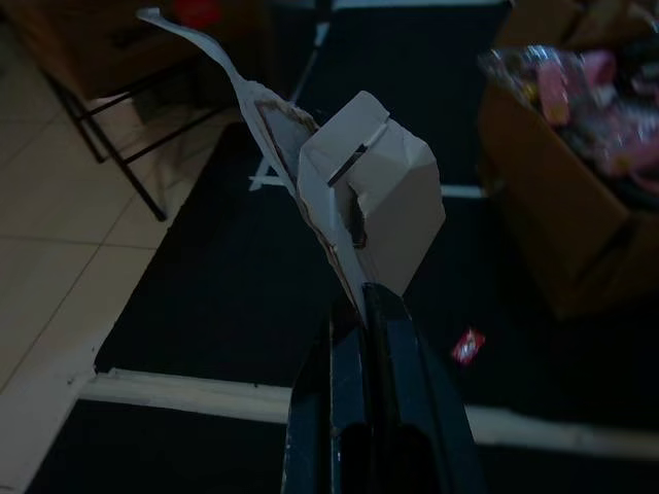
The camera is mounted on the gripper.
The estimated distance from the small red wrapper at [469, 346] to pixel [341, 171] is 822 millimetres.
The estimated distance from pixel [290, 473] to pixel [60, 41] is 991 millimetres.
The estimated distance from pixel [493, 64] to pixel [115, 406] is 1055 millimetres.
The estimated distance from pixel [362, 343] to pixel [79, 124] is 1468 millimetres.
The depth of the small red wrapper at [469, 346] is 862 millimetres.
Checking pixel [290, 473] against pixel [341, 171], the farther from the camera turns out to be pixel [341, 171].
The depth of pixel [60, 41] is 804 millimetres.
